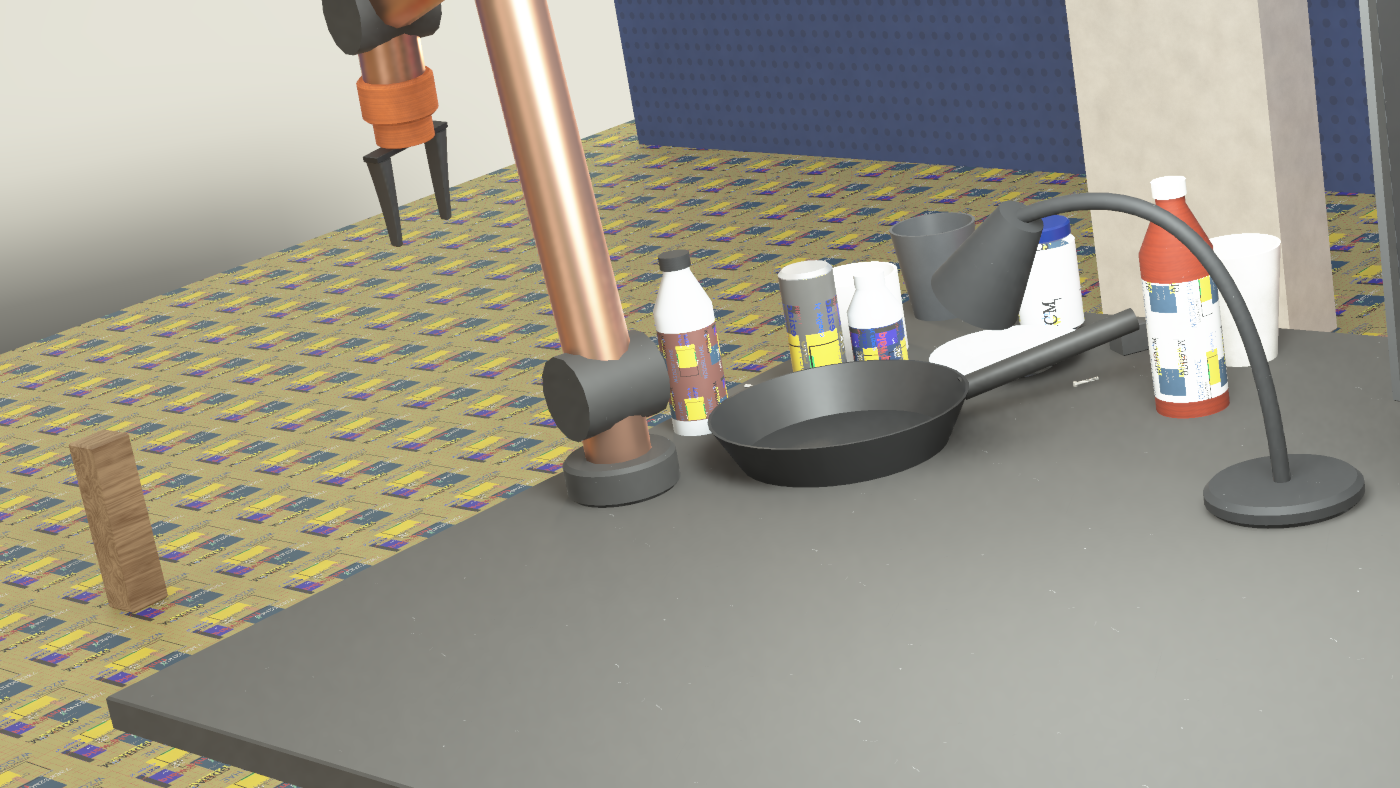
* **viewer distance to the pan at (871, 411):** 238 centimeters
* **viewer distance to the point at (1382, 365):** 228 centimeters
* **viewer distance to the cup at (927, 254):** 261 centimeters
